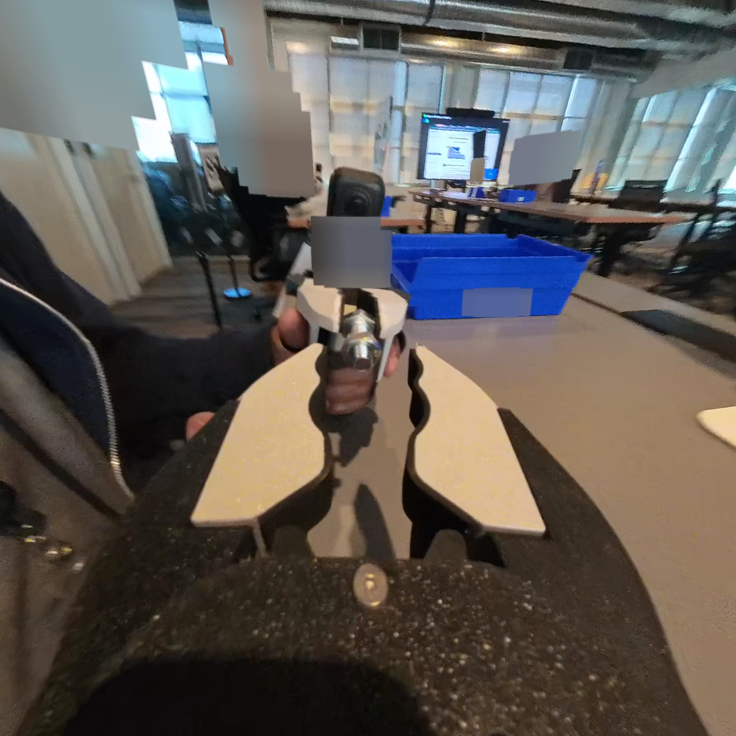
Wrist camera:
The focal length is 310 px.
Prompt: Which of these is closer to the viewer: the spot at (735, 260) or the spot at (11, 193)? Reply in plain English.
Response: The spot at (11, 193) is the nearer one.

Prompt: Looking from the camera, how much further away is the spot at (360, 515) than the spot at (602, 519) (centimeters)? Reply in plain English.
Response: 15.3 centimeters behind.

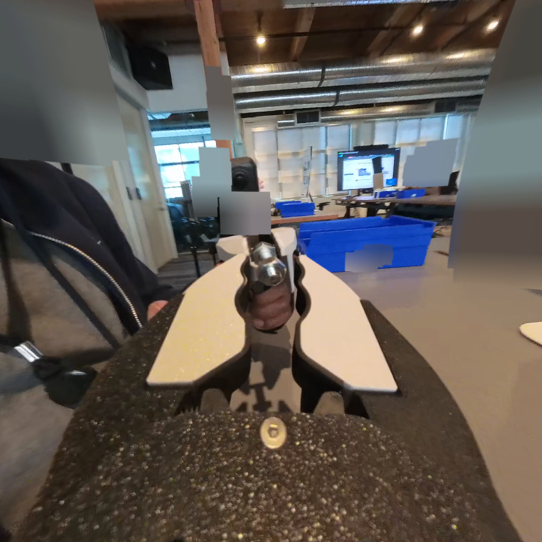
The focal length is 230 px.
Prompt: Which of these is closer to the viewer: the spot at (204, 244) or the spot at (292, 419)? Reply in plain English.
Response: The spot at (292, 419) is the nearer one.

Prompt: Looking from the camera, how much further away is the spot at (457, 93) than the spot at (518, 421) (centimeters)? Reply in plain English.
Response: 456.6 centimeters behind.

